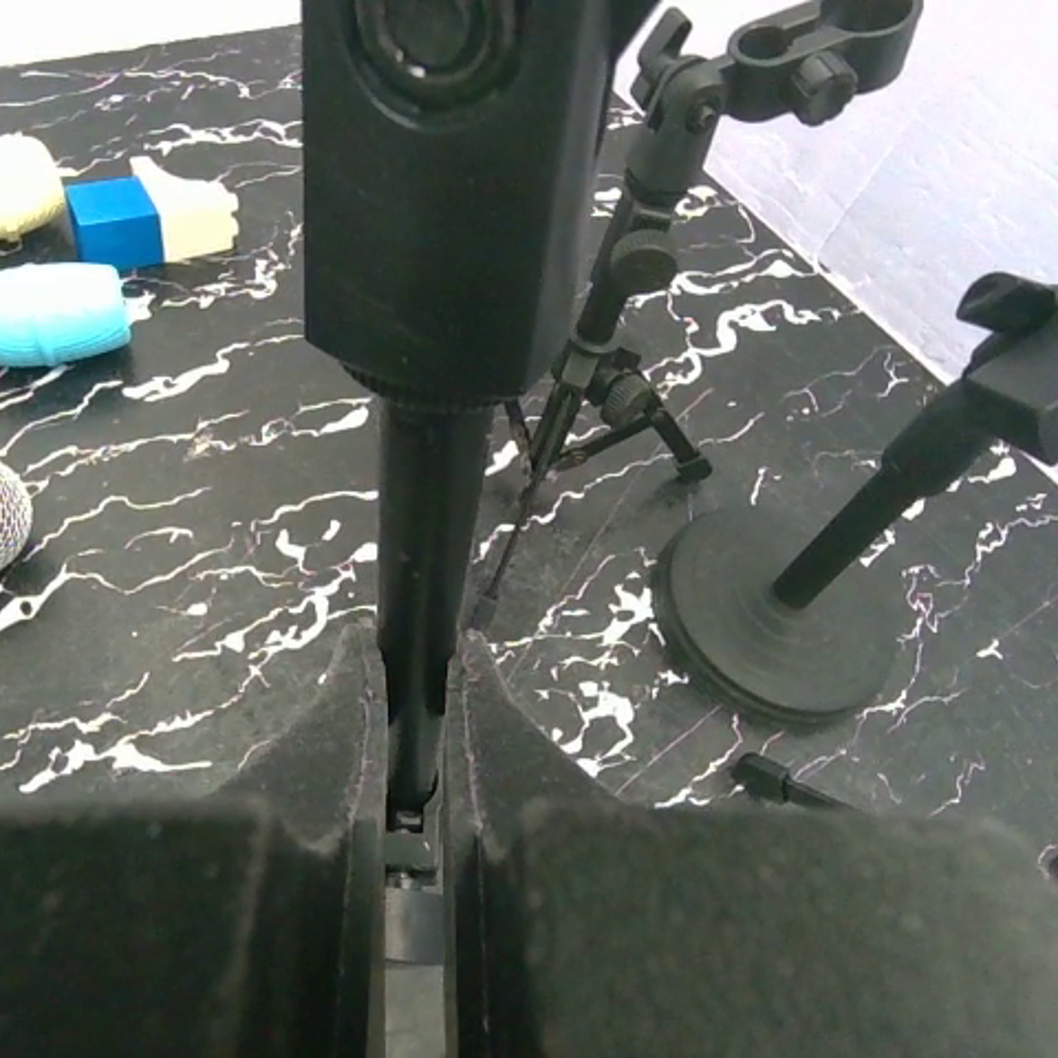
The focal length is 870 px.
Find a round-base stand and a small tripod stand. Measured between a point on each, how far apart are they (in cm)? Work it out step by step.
Round-base stand: pixel (810, 666), depth: about 36.4 cm
Small tripod stand: pixel (799, 65), depth: about 24.3 cm
Difference in the image plane: about 19.7 cm
Depth difference = 36.4 - 24.3 = 12.1 cm
Straight-line distance = sqrt(difference in the image plane^2 + depth difference^2) = sqrt(19.7^2 + 12.1^2) = 23.1 cm
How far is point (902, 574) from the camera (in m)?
0.423
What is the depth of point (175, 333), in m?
0.434
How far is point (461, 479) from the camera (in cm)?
9.4
